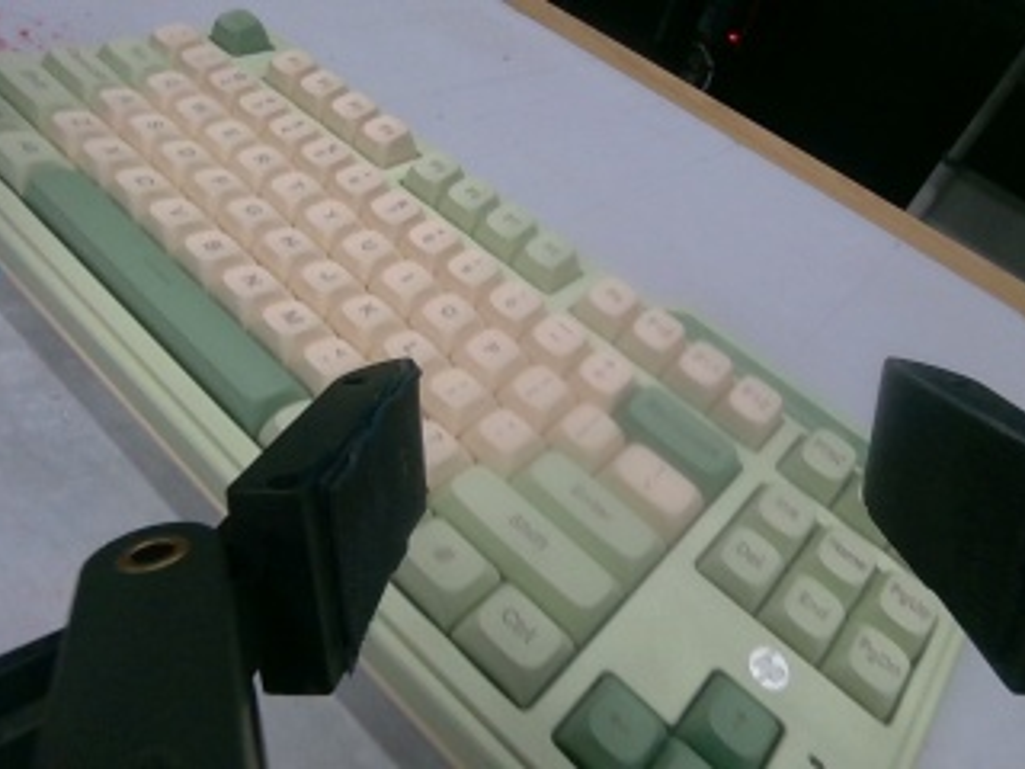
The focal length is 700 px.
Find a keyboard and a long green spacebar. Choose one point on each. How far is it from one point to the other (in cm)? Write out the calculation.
Keyboard: pixel (655, 607), depth ≈ 17.0 cm
Long green spacebar: pixel (222, 357), depth ≈ 18.1 cm
Gap across the image ≈ 12.7 cm
Depth gap = 18.1 - 17.0 = 1.1 cm
Total distance = √(gap across the image² + depth gap²) = √(12.7² + 1.1²) = 12.7 cm
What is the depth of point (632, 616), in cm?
16.7
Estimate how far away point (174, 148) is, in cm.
23.2
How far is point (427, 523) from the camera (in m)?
0.163
